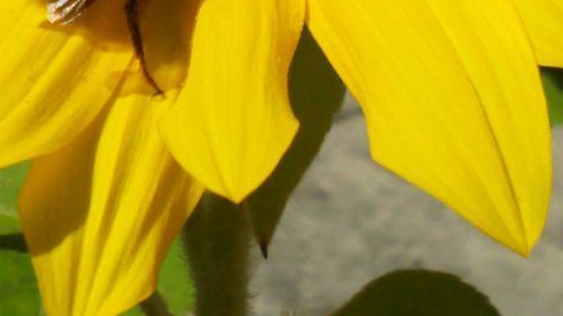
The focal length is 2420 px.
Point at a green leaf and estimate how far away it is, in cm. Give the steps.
Pixel: (308, 141)
Edge pixels: (261, 251), (324, 57)
Apparent span = sqrt((324 - 261)^2 + (251 - 57)^2) = 204 px
True span: about 1.6 cm
Depth = focal length * true span / apparent span = 2420 * 1.6 / 204 = 19.0 cm
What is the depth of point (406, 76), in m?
0.183
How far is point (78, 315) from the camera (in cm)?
18.0
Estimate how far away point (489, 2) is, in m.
0.183
